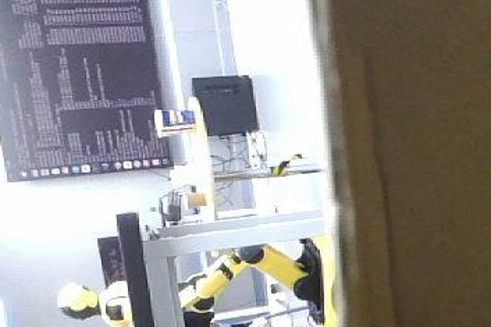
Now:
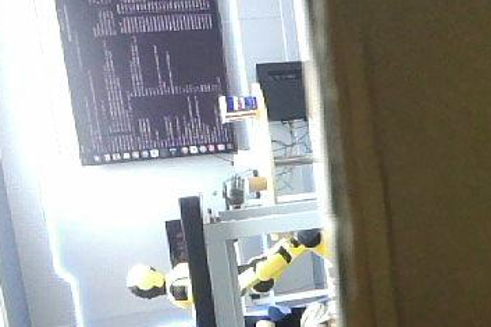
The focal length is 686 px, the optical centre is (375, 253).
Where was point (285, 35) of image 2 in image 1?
[221, 49]
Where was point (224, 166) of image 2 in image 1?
[160, 182]
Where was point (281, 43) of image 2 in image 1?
[217, 57]
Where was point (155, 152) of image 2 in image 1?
[86, 167]
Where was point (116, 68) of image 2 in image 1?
[43, 81]
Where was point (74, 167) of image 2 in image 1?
[0, 183]
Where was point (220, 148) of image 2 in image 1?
[155, 163]
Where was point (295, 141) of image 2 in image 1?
[234, 156]
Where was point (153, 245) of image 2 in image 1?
[85, 264]
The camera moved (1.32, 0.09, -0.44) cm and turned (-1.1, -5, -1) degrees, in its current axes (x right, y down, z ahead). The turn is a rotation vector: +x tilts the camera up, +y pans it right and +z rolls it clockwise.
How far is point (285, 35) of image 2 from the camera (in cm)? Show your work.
Match in image 1: (221, 49)
Lens distortion: small
Without the rotation = (221, 49) rotated by (1.1, 5, 1) degrees = (286, 36)
Parallax in x = 286 - 285 = 1 px, too small to triangulate
Estimated depth ≈ 477.0 cm
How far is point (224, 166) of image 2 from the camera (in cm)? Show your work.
Match in image 1: (160, 182)
Lens distortion: small
Without the rotation = (160, 182) rotated by (1.1, 5, 1) degrees = (225, 167)
Parallax in x = 225 - 224 = 1 px, too small to triangulate
Estimated depth ≈ 484.0 cm
